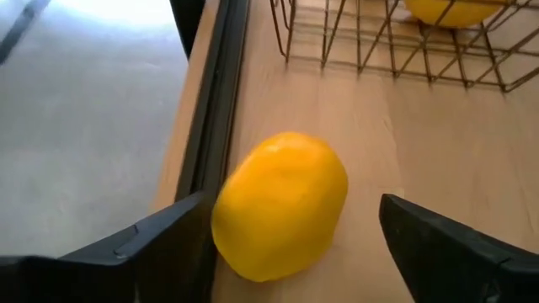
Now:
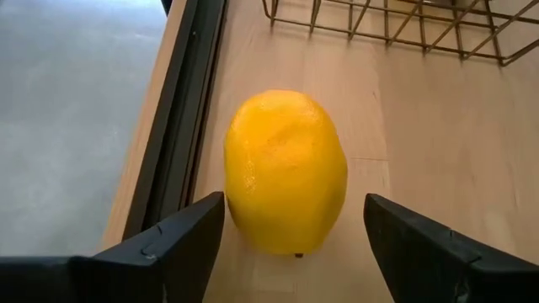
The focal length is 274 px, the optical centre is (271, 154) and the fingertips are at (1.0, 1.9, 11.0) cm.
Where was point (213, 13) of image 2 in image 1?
[233, 55]
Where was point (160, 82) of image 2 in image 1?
[189, 122]
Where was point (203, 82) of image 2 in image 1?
[227, 119]
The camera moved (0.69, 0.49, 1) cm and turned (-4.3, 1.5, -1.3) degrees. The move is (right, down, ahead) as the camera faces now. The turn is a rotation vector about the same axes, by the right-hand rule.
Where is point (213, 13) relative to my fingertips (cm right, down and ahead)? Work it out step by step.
In image 1: (233, 55)
Lens distortion: small
With the camera's turn undone = (233, 55) rotated by (4.3, -1.5, 1.3) degrees = (227, 30)
Disparity in y = 30 - 13 = 17 px
Pixels from centre = 30 - 154 = -124 px
Depth = (focal length × move down - pixels from centre × move ahead) / disparity = (274 × 0.49 - (-124) × 1) / 17 = (134.26 - (-124)) / 17 = 258.26 / 17 = 15.2 cm
Right of the camera = (x - centre x) × depth / focal length = (213 - 271) × 15.2 / 274 = -3.2 cm
Down from the camera = (y - centre y) × depth / focal length = (13 - 154) × 15.2 / 274 = -7.8 cm
From the fingertips = (right, down, depth) - fingertips = (-3.2, -7.8, 15.2) - (1.0, 1.9, 11.0) = (-4.2, -9.7, 4.2) cm
If I closed now, would that point be between the fingertips? no
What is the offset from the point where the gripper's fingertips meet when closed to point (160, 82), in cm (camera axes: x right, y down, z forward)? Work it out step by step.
In image 1: (189, 122)
Lens distortion: small
With the camera's turn undone = (189, 122) rotated by (4.3, -1.5, 1.3) degrees = (181, 99)
Disparity in x = 181 - 160 = 21 px
Pixels from centre = 181 - 271 = -90 px
Depth = (focal length × move right - pixels from centre × move ahead) / disparity = (274 × 0.69 - (-90) × 1) / 21 = (189.06 - (-90)) / 21 = 279.06 / 21 = 13.3 cm
Right of the camera = (x - centre x) × depth / focal length = (160 - 271) × 13.3 / 274 = -5.4 cm
Down from the camera = (y - centre y) × depth / focal length = (82 - 154) × 13.3 / 274 = -3.5 cm
From the fingertips = (right, down, depth) - fingertips = (-5.4, -3.5, 13.3) - (1.0, 1.9, 11.0) = (-6.4, -5.4, 2.3) cm
If I closed now, would that point be between the fingertips? no
